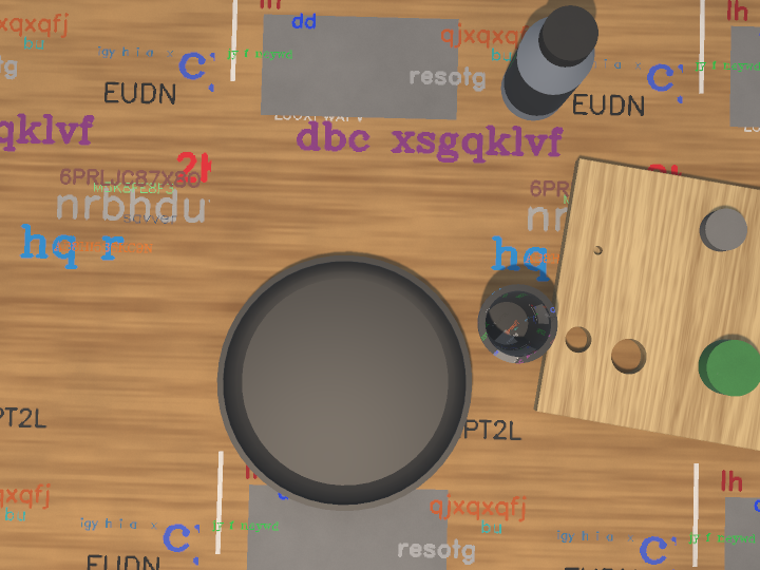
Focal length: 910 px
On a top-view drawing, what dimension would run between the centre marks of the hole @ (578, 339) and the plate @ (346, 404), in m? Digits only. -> 0.15
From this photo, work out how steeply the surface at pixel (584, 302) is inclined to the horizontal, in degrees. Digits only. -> 0
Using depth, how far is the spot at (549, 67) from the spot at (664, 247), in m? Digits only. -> 0.16
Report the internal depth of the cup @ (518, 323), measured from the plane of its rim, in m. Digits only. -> 0.05
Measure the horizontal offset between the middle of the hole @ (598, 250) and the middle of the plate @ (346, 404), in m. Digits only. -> 0.19
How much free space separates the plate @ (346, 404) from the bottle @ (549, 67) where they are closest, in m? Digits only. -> 0.13
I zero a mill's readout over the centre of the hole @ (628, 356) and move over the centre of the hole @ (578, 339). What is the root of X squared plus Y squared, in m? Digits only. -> 0.03
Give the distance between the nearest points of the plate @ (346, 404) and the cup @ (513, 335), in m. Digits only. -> 0.01
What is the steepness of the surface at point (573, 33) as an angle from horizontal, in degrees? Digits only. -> 0
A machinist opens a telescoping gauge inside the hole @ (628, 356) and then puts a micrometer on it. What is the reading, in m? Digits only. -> 0.02
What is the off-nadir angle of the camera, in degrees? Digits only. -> 2
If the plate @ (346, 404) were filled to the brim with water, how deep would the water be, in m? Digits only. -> 0.01
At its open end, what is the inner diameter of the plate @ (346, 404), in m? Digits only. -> 0.16
